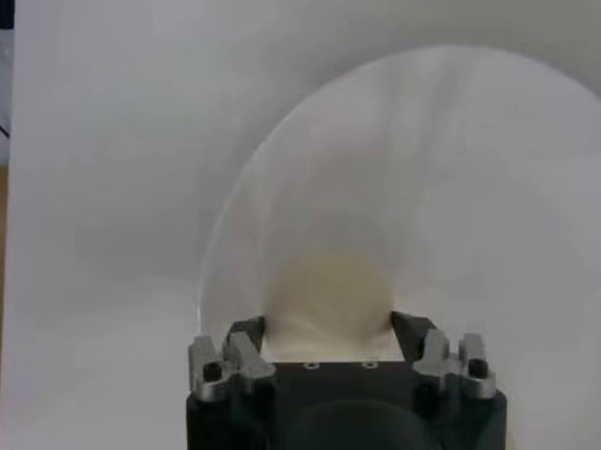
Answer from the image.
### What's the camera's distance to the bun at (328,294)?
approximately 10.2 in

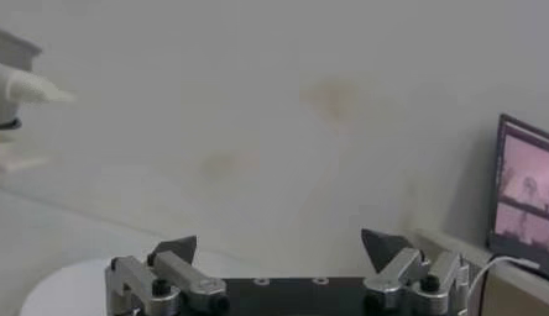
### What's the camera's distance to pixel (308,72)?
approximately 28.1 in

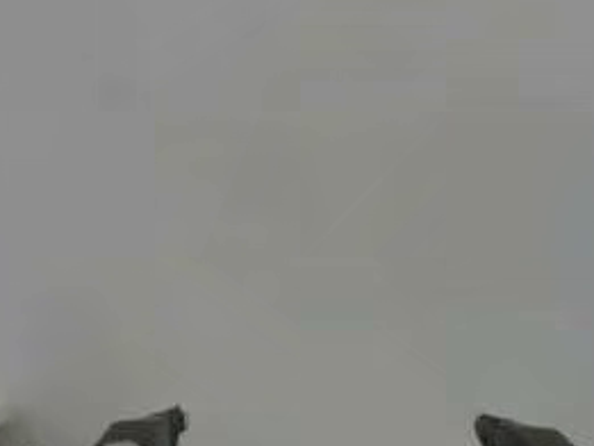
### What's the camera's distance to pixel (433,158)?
approximately 26.2 in

